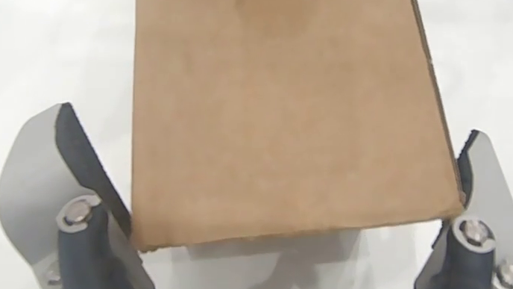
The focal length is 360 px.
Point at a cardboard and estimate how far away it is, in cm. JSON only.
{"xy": [288, 107], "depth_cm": 10.0}
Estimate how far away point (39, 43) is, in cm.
20.3
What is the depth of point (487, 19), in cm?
25.3
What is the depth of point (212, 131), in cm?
9.6
